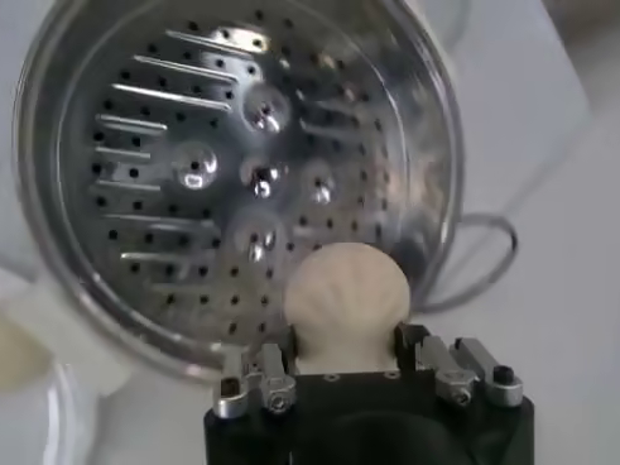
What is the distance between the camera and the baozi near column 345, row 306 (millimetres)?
228 mm
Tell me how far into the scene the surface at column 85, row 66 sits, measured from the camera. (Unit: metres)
0.282 m
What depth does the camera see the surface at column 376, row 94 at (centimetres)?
34.7 cm
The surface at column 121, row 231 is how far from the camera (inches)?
12.2 in
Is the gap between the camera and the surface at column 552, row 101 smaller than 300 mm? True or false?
false
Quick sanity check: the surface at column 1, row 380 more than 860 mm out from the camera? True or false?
false
